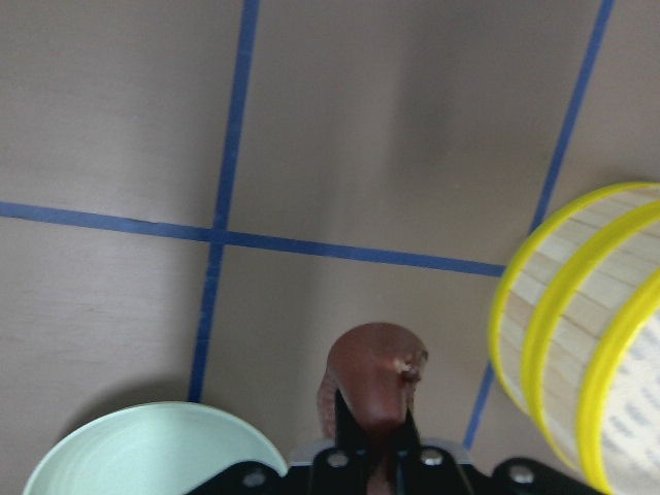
[INFO] camera depth of pixel column 246, row 334: 0.39 m.
[INFO] depth of pixel column 514, row 35: 0.34 m.
[INFO] pixel column 491, row 480/pixel column 540, row 365 farther from lens: Pixel column 540, row 365.
